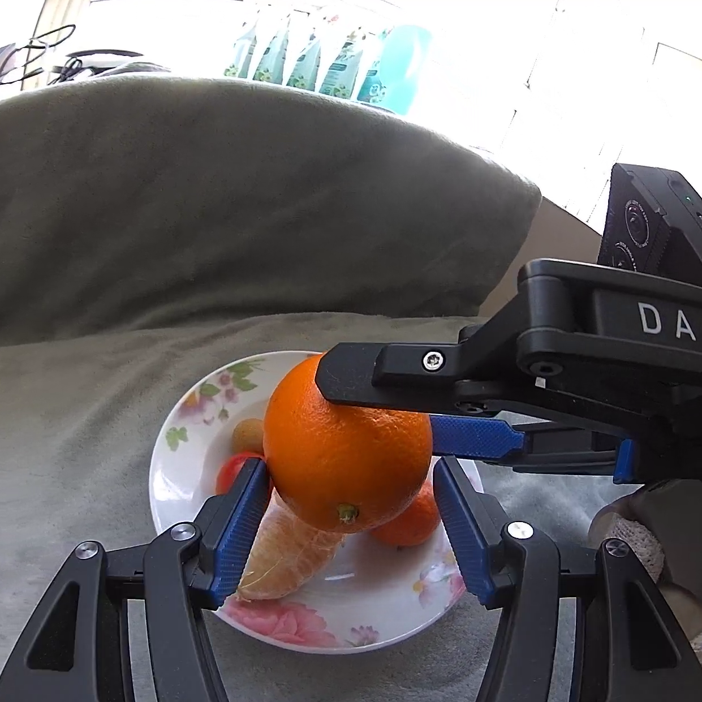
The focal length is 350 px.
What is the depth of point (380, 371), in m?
0.090
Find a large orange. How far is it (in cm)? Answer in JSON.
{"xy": [347, 468], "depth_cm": 9.6}
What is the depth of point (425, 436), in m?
0.110
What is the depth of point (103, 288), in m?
0.228
